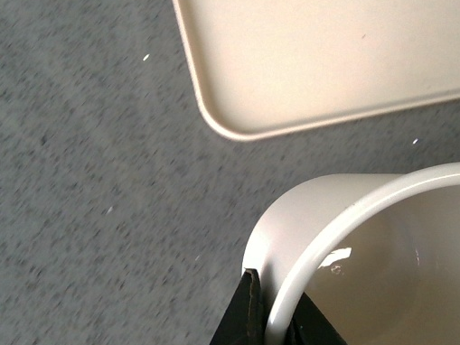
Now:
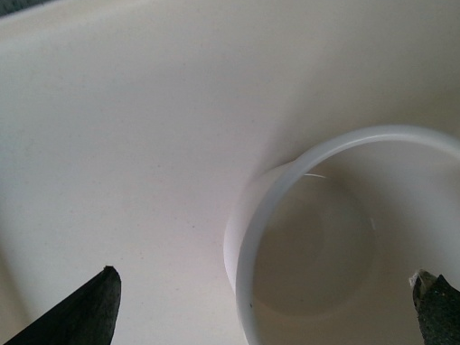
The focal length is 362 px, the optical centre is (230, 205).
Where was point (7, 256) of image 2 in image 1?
[193, 10]
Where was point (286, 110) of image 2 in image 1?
out of view
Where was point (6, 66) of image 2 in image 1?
out of view
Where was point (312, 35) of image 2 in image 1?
out of view
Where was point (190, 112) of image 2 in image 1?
out of view
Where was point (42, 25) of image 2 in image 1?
out of view
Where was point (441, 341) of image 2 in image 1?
on the gripper
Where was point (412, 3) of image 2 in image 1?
out of view
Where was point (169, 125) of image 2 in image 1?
out of view
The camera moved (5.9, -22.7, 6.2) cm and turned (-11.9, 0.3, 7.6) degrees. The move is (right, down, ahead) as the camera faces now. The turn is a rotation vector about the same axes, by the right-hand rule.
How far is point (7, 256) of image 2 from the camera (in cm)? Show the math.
In image 1: (193, 10)
Lens distortion: small
Corrected for the turn = (193, 10) rotated by (11.9, -0.3, -7.6) degrees = (151, -93)
Disparity in y = -93 - 256 = -349 px
Pixels from centre = -93 - 205 = -298 px
Depth = (focal length * move down - pixels from centre * move ahead) / disparity = (362 * (-22.7) - (-298) * 6.2) / (-349) = (-8217.4 - (-1847.6)) / (-349) = -6369.8 / (-349) = 18.3 cm
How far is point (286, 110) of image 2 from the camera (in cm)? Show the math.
In image 1: out of view, so can't triangulate
Estimated depth ~ 19.3 cm
